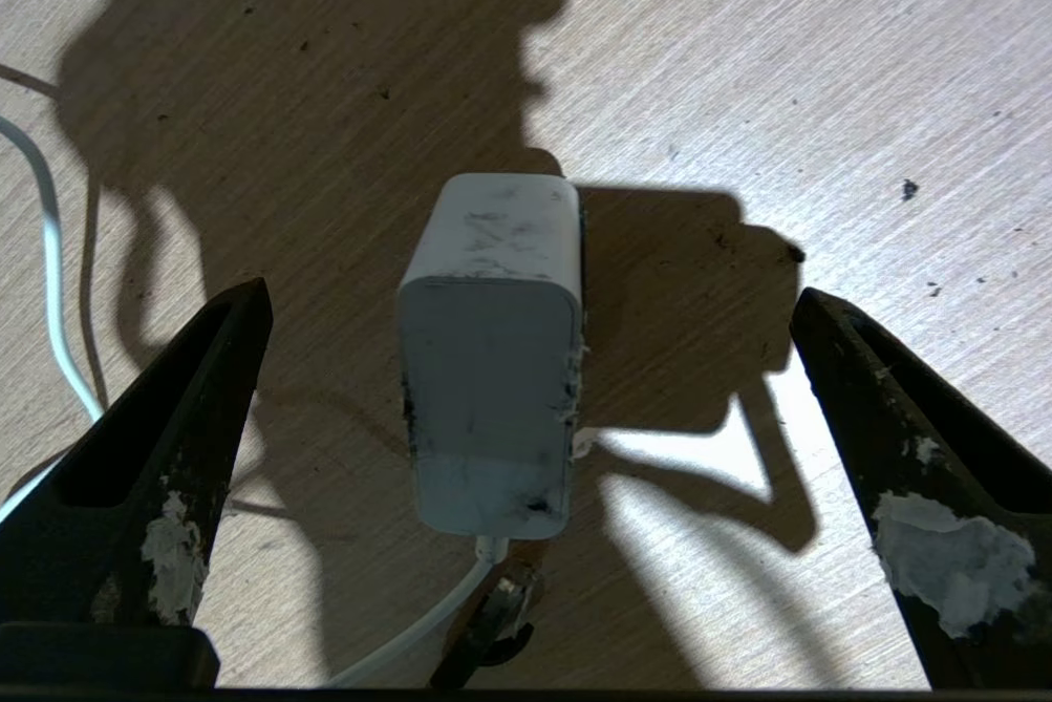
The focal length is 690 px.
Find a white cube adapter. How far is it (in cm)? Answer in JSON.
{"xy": [491, 369], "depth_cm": 10.0}
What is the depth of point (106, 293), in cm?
16.6
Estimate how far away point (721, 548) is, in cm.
16.2
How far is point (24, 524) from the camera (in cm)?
7.1
